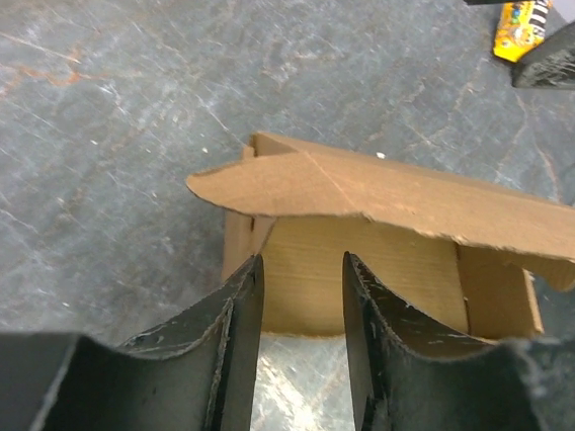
The distance between the camera and the spot at pixel 364,424 comes out to 9.3 centimetres.
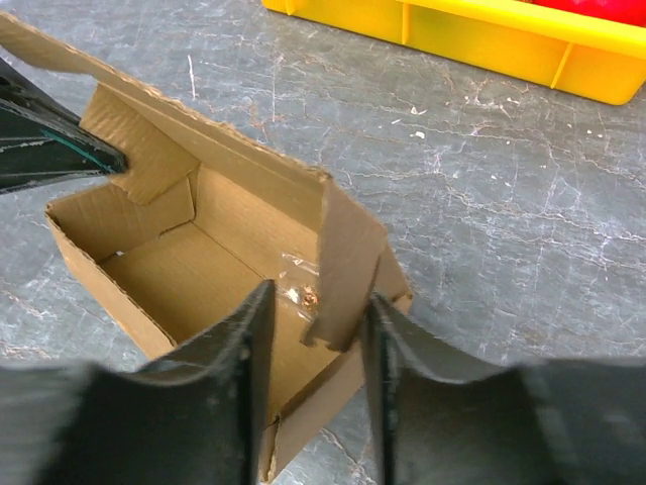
The distance between the camera and the spot at pixel 280,60 comes out to 37.0 centimetres.
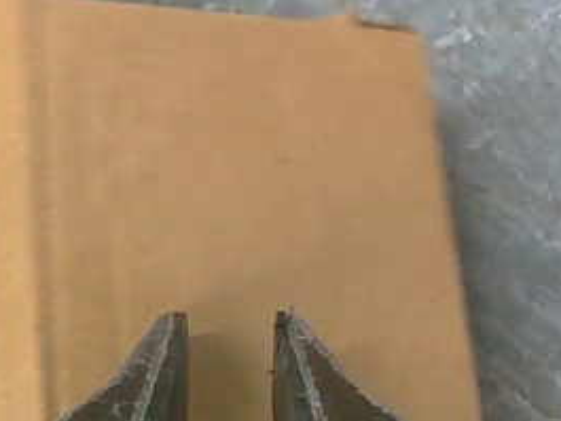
The distance between the camera and the spot at pixel 92,411 comes out to 9.9 centimetres.
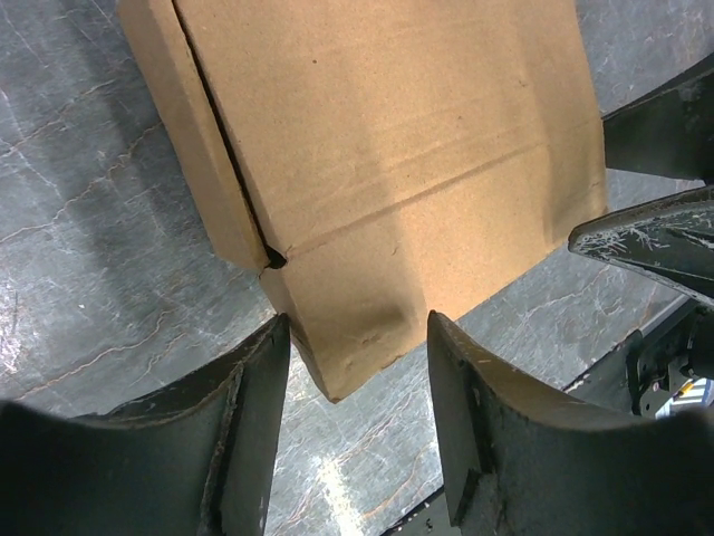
The distance between the camera and the spot at pixel 202,248 comes out to 17.7 centimetres.
